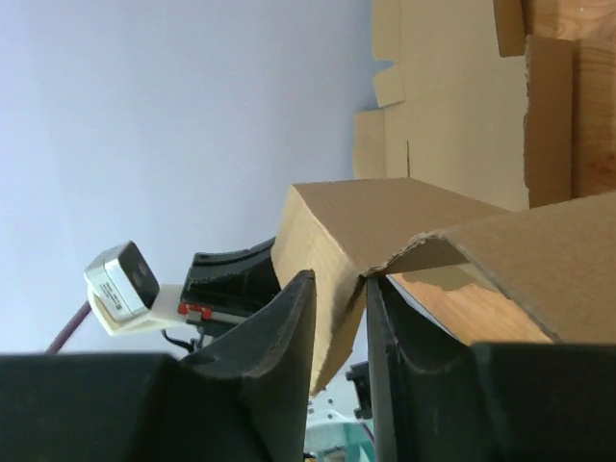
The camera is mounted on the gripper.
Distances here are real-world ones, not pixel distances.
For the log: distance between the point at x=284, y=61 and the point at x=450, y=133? Approx. 306 mm
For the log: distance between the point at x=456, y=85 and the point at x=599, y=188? Approx. 234 mm
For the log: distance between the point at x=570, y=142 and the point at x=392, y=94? Approx. 356 mm
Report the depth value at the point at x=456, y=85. Approx. 499 mm
